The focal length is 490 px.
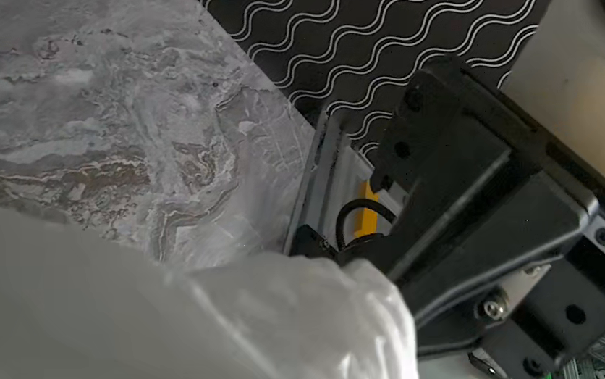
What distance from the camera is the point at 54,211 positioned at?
15.28 inches

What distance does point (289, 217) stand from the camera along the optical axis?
57.6 cm

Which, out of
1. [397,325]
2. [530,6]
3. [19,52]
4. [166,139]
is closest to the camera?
[397,325]

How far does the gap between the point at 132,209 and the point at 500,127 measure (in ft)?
1.154

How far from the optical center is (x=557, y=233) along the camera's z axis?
122mm

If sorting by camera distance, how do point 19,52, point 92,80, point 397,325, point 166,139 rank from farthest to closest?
point 166,139
point 92,80
point 19,52
point 397,325

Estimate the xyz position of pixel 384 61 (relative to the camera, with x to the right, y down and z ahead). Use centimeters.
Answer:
(11.2, -16.0, 63.7)

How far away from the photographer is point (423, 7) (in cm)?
57.4

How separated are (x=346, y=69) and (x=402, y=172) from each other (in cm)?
50.5

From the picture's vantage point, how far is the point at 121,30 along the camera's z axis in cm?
49.6

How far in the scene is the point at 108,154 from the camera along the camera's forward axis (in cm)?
43.7

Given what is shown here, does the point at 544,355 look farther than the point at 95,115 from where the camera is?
No

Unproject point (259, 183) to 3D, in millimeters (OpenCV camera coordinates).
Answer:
(-42, -7, 557)

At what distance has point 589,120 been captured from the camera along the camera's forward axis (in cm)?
13.5

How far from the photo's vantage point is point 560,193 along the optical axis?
12.7 cm

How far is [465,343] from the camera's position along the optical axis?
0.153 m

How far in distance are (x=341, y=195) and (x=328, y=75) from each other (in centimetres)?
15.6

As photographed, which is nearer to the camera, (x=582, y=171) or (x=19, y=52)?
(x=582, y=171)

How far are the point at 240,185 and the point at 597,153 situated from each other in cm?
42.4

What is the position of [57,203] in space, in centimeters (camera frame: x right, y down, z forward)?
(-16.9, 0.9, 39.2)

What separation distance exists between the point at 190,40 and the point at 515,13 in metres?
0.375

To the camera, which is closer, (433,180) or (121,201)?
(433,180)

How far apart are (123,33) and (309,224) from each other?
0.263m
